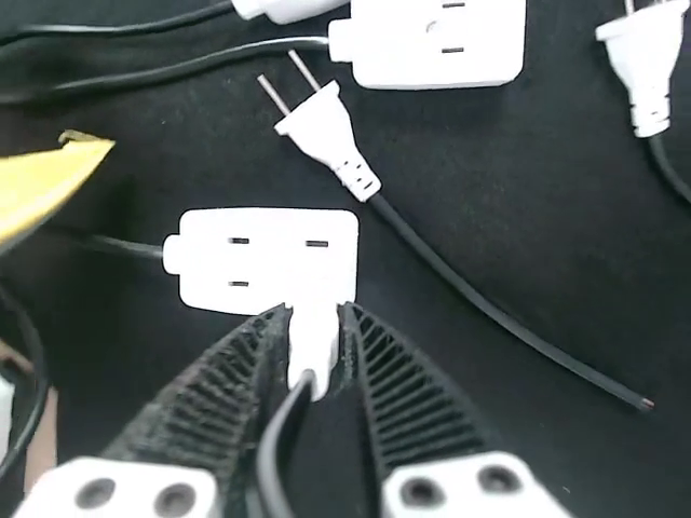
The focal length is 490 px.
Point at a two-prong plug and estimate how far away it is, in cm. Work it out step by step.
Pixel: (320, 126)
Opposite edges: (303, 152), (343, 104)
Size in pixels = √((343 - 303)² + (152 - 104)²) = 62 px
True size ≈ 2.0 cm
Distance from the camera = focal length × true size / size in pixels = 490 × 2.0 / 62 = 15.8 cm
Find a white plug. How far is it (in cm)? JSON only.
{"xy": [641, 40], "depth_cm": 15.3}
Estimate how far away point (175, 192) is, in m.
0.179
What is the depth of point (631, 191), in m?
0.174
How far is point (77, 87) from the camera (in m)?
0.171
